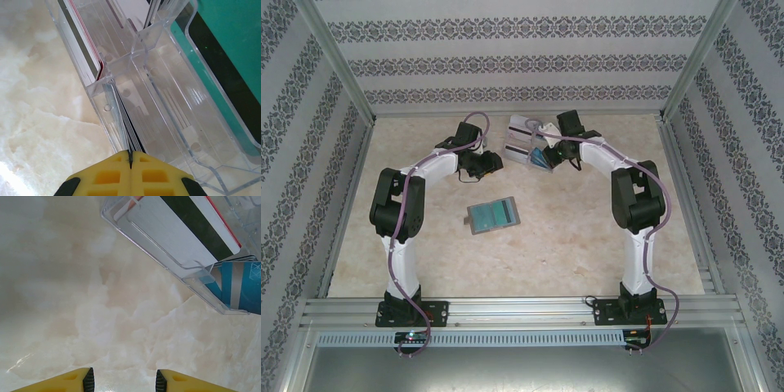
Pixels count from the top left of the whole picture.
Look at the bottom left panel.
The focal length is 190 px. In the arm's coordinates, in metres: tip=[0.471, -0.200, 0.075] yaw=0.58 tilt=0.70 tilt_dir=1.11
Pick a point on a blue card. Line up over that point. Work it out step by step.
Blue card: at (253, 286)
Going straight down, the gripper lands at: (81, 347)
Error right in the picture ≈ 0.143 m
Error up in the picture ≈ 0.046 m
Picture right, in the arm's axes = (cos(yaw), sin(yaw)) = (cos(0.58), sin(0.58)) = (0.836, 0.548)
Picture up, in the arm's axes = (-sin(yaw), cos(yaw)) = (-0.548, 0.836)
Move = error right · picture right + error up · picture up = 0.143 · (0.836, 0.548) + 0.046 · (-0.548, 0.836) = (0.094, 0.117) m
Target = tip + move = (0.471, -0.200) + (0.094, 0.117) = (0.565, -0.083) m
Distance to move = √(0.094² + 0.117²) = 0.150 m
Lined up to begin with (within 0.02 m)? 0.150 ≥ 0.02, so no
